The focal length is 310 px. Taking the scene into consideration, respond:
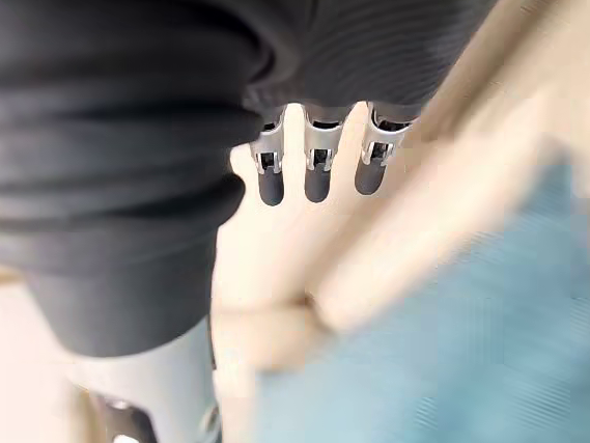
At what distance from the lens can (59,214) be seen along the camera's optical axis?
49mm

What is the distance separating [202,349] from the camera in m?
0.07

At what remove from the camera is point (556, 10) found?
0.13 metres

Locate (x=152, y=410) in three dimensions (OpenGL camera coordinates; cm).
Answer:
(-2.9, -3.9, -6.4)

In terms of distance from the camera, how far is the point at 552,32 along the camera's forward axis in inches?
5.45

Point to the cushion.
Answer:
(492, 350)

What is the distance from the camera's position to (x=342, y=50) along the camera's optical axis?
6.4cm

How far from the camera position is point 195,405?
69mm

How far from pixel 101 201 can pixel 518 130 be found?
19.3 cm

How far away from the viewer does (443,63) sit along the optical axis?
0.254ft

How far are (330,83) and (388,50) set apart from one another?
0.046 ft

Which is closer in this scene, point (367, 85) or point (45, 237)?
point (45, 237)

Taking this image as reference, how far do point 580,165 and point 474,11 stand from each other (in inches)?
5.69

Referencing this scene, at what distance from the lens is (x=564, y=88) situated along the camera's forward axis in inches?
5.79

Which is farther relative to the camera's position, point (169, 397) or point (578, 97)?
point (578, 97)

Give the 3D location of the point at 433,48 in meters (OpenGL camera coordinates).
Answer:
(0.031, 0.039, -0.071)

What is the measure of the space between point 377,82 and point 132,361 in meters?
0.08

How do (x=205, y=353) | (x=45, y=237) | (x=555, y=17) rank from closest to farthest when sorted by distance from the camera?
1. (x=45, y=237)
2. (x=205, y=353)
3. (x=555, y=17)
